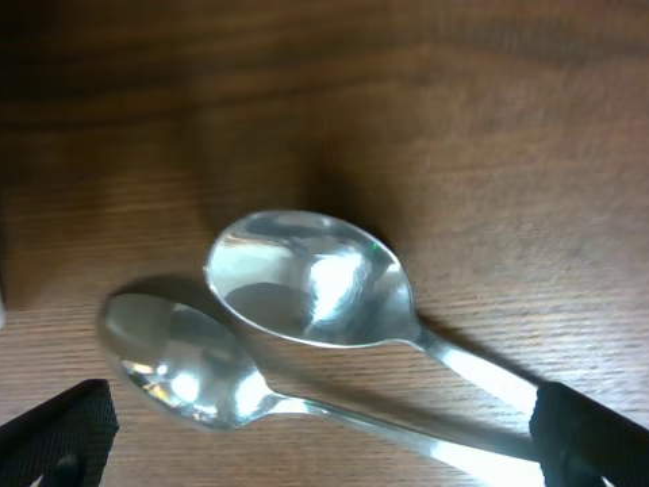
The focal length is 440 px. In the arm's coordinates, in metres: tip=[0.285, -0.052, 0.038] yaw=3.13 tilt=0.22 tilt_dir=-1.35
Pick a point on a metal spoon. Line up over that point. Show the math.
Metal spoon: at (304, 276)
Going straight down, the gripper lands at: (325, 329)
Gap right in the image ≈ -0.005 m
Gap up in the image ≈ 0.018 m
Image right, in the arm's axes = (cos(yaw), sin(yaw)) = (cos(3.13), sin(3.13)) = (-1.000, 0.012)
Image up, in the arm's axes = (-sin(yaw), cos(yaw)) = (-0.012, -1.000)
Move = gap right * image right + gap up * image up = -0.005 * (-1.000, 0.012) + 0.018 * (-0.012, -1.000) = (0.005, -0.018) m
Target = tip + move = (0.285, -0.052) + (0.005, -0.018) = (0.290, -0.070) m
Length of the move = sqrt(0.005^2 + (-0.018)^2) = 0.019 m
Lined up before moving (within 0.02 m)? 0.019 < 0.02, so yes
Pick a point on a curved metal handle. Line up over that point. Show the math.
Curved metal handle: at (476, 457)
Going straight down, the gripper lands at: (325, 329)
Gap right in the image ≈ 0.053 m
Gap up in the image ≈ -0.050 m
Image right, in the arm's axes = (cos(yaw), sin(yaw)) = (cos(3.13), sin(3.13)) = (-1.000, 0.012)
Image up, in the arm's axes = (-sin(yaw), cos(yaw)) = (-0.012, -1.000)
Move = gap right * image right + gap up * image up = 0.053 * (-1.000, 0.012) + (-0.050) * (-0.012, -1.000) = (-0.052, 0.051) m
Target = tip + move = (0.285, -0.052) + (-0.052, 0.051) = (0.233, -0.001) m
Length of the move = sqrt((-0.052)^2 + 0.051^2) = 0.073 m
Lined up before moving (within 0.02 m)? 0.073 >= 0.02, so no
